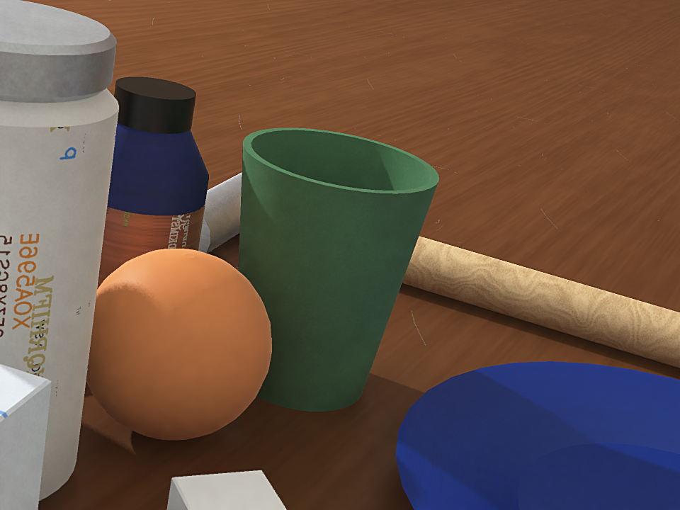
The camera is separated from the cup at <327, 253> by 0.402 m.
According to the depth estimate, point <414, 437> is 0.399 m from the camera.
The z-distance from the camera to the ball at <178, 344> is 0.361 m.
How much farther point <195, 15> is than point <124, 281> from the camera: 0.774 m.
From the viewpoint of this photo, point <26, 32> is 0.298 m away.
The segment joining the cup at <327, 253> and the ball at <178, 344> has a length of 0.068 m.
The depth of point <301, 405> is 0.432 m.
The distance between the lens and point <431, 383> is 0.475 m.
